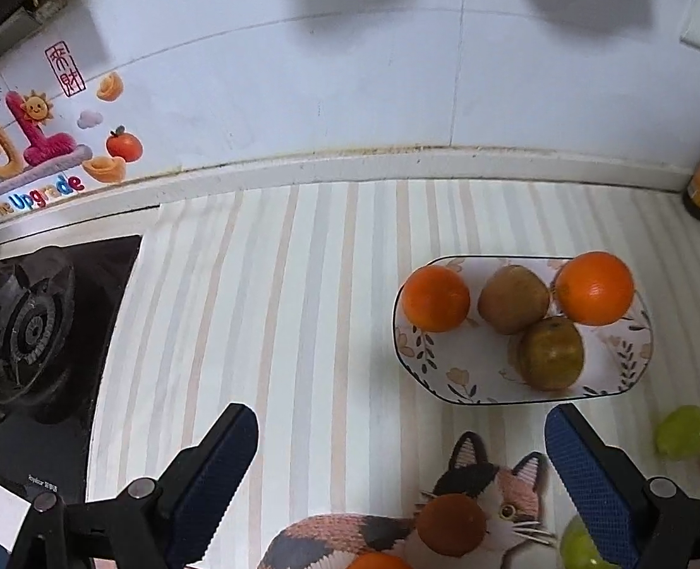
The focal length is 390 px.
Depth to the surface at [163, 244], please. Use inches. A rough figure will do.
19
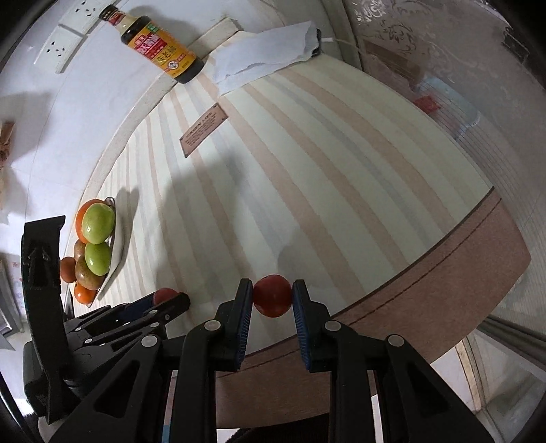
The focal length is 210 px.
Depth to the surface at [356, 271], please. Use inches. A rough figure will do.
5
